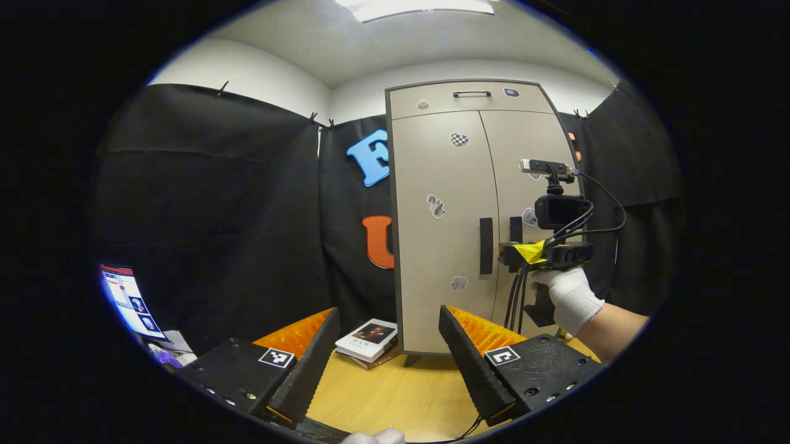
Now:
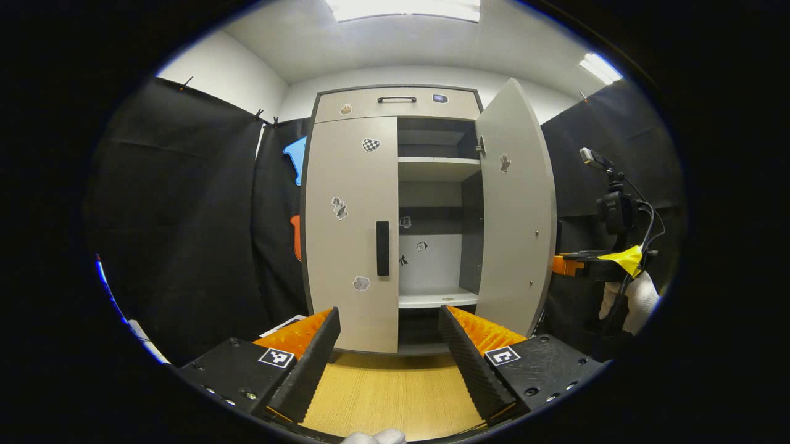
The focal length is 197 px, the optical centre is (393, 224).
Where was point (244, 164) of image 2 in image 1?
[306, 168]
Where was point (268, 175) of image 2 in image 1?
[333, 178]
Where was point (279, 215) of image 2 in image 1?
[350, 218]
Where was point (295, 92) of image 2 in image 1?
[341, 95]
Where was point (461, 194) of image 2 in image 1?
hidden
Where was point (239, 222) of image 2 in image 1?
[312, 222]
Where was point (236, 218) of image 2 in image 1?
[308, 219]
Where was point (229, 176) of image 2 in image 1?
[298, 182]
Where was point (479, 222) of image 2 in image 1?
hidden
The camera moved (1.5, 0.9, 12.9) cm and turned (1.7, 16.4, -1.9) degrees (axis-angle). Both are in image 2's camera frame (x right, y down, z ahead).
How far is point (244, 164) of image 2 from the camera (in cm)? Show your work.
Match in image 1: (306, 168)
Lens distortion: too large to triangulate
Depth ≈ 79.3 cm
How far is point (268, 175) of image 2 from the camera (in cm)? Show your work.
Match in image 1: (333, 178)
Lens distortion: too large to triangulate
Depth ≈ 91.8 cm
